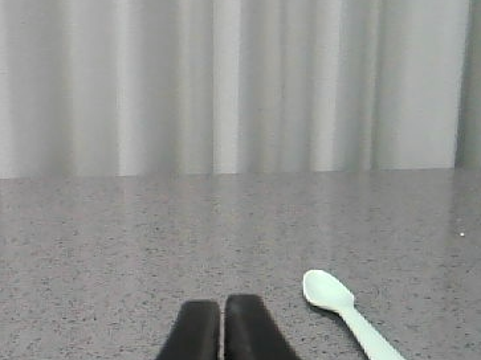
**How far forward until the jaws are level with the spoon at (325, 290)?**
About 0.288 metres

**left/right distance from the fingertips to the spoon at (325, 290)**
Right by 0.078 metres

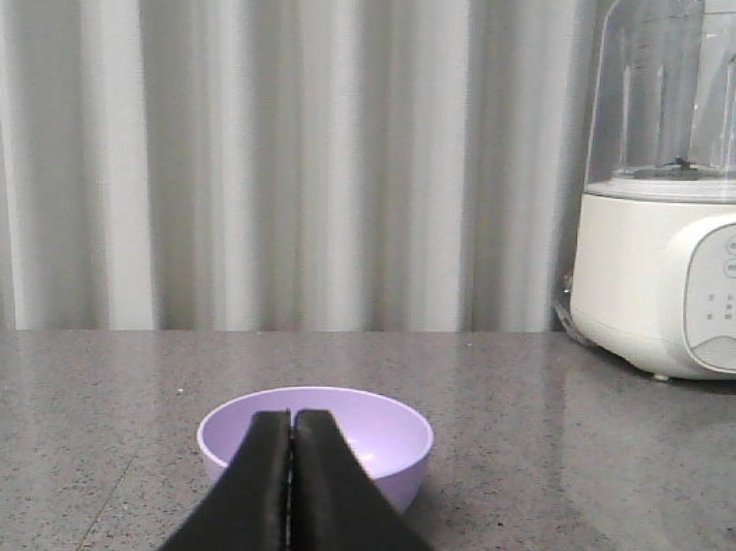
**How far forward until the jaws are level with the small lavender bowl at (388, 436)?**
About 0.265 metres

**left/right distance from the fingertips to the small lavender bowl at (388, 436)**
Right by 0.060 metres

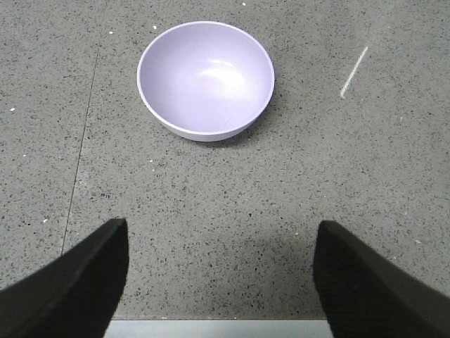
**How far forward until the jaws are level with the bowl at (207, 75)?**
About 0.296 metres

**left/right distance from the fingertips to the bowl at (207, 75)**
Left by 0.018 metres

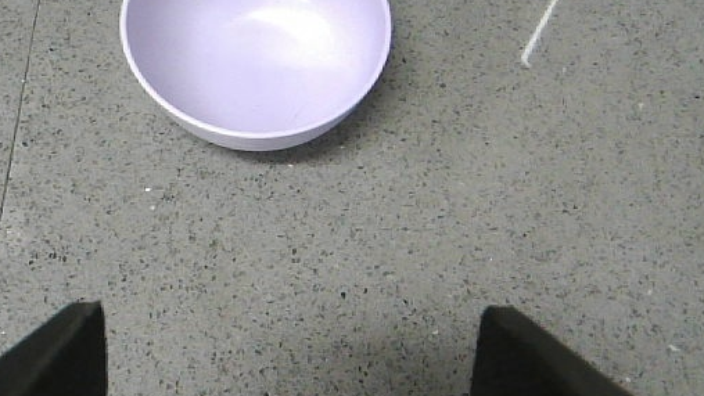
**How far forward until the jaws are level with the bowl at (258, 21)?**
About 0.296 metres

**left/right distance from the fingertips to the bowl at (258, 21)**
Left by 0.019 metres

